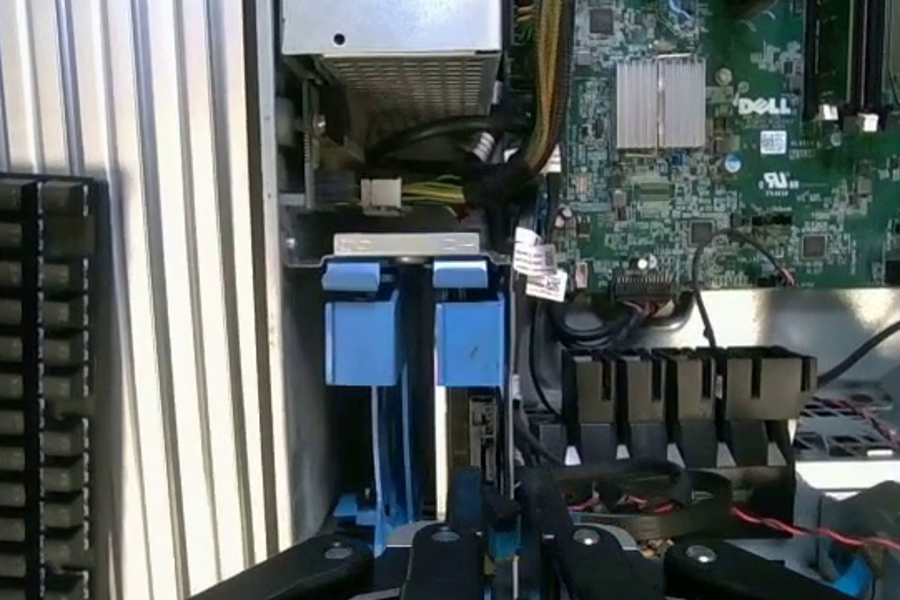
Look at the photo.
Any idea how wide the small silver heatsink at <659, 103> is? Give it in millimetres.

45 mm

